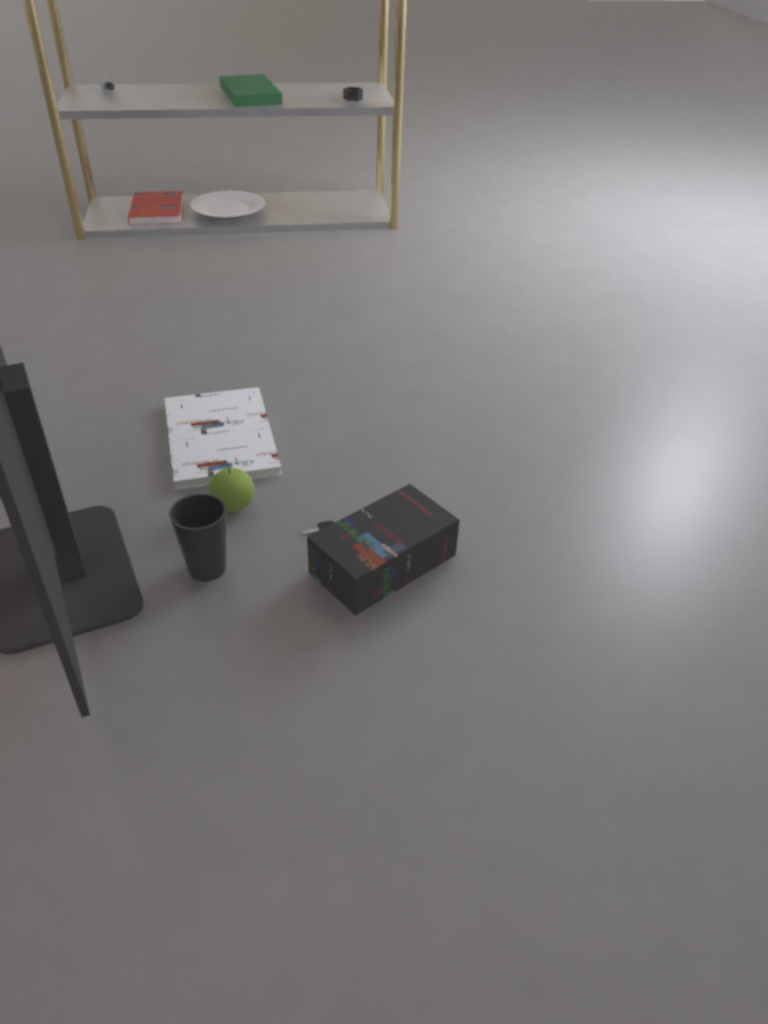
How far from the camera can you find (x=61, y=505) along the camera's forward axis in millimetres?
903

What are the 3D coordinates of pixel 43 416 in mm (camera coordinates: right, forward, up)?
(-538, 1260, 151)

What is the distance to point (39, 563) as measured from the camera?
652 millimetres

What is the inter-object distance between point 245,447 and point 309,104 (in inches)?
37.62

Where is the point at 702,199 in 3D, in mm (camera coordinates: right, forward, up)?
(843, 2113, 827)

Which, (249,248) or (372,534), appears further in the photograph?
(249,248)

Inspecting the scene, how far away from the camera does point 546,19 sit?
164.17 inches

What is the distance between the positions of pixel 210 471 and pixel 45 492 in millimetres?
287

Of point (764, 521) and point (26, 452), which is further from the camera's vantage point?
point (764, 521)

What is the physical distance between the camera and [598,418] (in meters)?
1.297

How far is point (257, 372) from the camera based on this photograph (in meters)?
1.380

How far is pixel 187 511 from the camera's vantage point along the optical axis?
0.977m

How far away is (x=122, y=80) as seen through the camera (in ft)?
9.631

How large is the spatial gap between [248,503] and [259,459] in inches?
4.10

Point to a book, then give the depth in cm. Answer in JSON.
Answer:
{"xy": [219, 436], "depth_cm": 120.4}

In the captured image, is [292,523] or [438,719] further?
[292,523]

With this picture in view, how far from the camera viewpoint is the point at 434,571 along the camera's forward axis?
40.06 inches

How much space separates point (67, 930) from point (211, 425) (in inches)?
28.93
